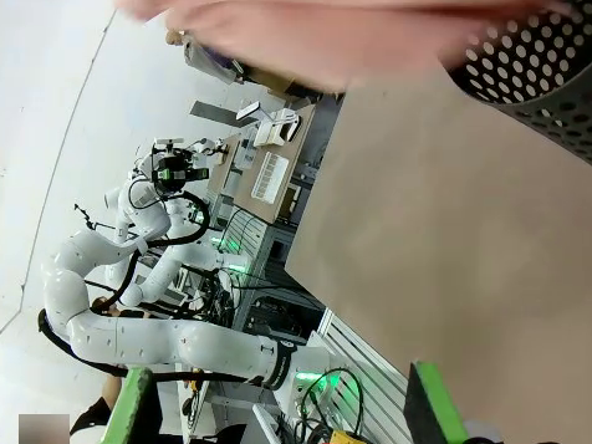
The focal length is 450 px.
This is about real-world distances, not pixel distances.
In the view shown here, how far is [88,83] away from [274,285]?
7.613ft

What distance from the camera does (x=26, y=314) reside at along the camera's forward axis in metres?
3.48

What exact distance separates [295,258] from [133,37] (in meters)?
2.89

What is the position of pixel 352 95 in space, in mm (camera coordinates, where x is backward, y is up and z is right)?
(-1206, 352, 159)

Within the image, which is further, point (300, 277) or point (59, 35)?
point (59, 35)

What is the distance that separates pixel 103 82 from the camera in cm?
327.8

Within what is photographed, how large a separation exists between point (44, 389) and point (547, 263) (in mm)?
3914

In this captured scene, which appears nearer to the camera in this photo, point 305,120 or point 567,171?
point 567,171

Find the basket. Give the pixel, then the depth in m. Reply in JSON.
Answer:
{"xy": [573, 83], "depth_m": 0.243}

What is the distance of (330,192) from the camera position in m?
1.13

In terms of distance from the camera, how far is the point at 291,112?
2.35 m

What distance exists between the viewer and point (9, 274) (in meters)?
3.39

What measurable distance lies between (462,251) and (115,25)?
3.47m

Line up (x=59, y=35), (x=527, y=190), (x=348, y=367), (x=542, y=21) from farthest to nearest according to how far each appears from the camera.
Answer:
(x=59, y=35)
(x=348, y=367)
(x=527, y=190)
(x=542, y=21)

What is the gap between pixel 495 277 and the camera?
1.740 feet

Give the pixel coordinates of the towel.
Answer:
(337, 11)

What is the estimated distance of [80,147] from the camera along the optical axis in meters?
3.36

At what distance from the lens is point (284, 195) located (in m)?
2.26

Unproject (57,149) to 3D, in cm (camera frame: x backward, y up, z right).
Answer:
(-329.9, 62.4, -194.1)
